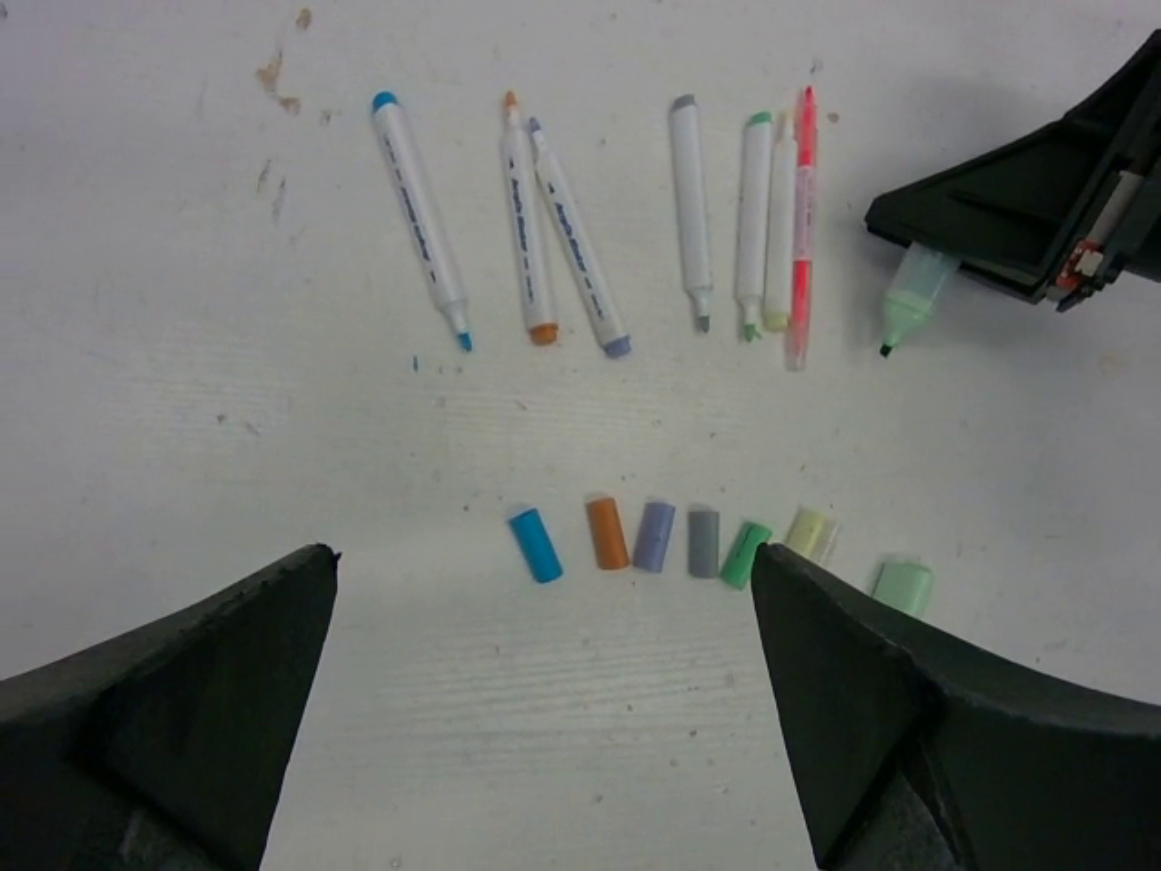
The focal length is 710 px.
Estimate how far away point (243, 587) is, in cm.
11.5
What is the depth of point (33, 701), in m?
0.074
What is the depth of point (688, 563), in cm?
32.3
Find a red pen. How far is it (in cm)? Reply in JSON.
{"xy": [808, 113], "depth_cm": 35.6}
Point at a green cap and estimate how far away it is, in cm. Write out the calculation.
Pixel: (731, 579)
Edges: (729, 585), (759, 524)
Apparent size = √((759 - 729)² + (585 - 524)²) = 68 px
True size ≈ 3.1 cm
Depth = focal length × true size / apparent size = 710 × 3.1 / 68 = 32.4 cm
